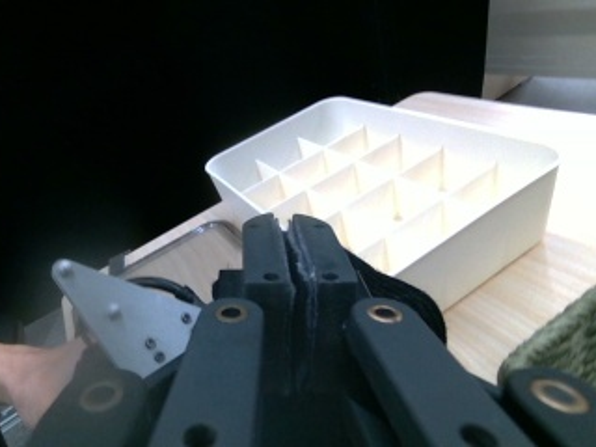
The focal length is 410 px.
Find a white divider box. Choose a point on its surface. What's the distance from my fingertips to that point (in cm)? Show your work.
Where the fingertips would meet: at (278, 245), depth ~ 11.2 cm
White divider box: at (427, 189), depth ~ 37.2 cm
Forward = object depth - fingertip depth = 37.2 - 11.2 = 26.0 cm
Right of the fingertips ~ 15.8 cm
Down from the fingertips ~ -3.7 cm
Straight-line distance = sqrt(forward**2 + right**2 + down**2) = sqrt(26.0**2 + 15.8**2 + (-3.7)**2) = 30.6 cm
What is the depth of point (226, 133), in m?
1.343
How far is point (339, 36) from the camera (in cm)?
140.1
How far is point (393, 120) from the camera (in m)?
0.433
